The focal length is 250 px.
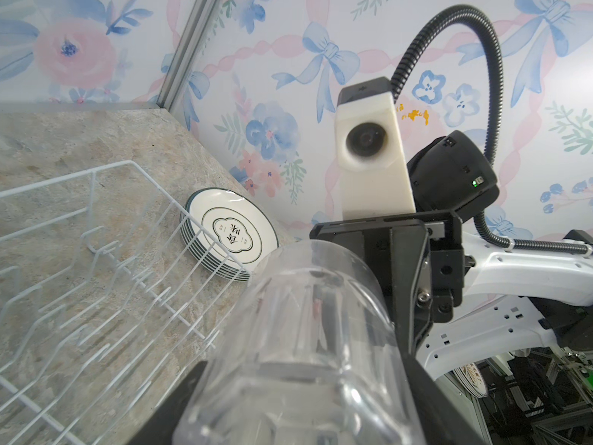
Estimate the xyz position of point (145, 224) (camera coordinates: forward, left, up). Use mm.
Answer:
(435, 258, -3)

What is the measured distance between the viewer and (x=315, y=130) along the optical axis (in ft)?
2.13

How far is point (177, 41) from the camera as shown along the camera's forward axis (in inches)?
24.81

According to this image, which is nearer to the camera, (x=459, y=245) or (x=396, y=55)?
(x=459, y=245)

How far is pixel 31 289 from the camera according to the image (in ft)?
0.92

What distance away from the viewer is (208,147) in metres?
0.75

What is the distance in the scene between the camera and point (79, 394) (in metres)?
0.26

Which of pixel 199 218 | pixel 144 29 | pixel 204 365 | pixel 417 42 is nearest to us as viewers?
pixel 204 365

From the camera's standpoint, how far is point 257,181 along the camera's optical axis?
749 mm

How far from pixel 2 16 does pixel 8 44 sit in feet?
0.12

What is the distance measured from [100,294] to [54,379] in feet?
0.31

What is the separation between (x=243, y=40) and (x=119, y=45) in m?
0.26

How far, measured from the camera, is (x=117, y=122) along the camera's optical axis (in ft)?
1.76

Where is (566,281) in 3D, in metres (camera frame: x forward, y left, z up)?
(0.284, -0.306, -0.063)

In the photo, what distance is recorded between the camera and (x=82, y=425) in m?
0.25

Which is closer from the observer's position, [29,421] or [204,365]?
[204,365]

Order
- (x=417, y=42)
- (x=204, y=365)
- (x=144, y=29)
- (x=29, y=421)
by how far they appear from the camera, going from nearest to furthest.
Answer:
(x=204, y=365), (x=417, y=42), (x=29, y=421), (x=144, y=29)

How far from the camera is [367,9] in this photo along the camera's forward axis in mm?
535

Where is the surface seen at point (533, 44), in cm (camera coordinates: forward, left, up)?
(47.6, -44.1, 30.9)

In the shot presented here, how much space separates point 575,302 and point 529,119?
38.4 cm

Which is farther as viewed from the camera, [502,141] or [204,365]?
[502,141]

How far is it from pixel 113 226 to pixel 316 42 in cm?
54.0

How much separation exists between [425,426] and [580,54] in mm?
706
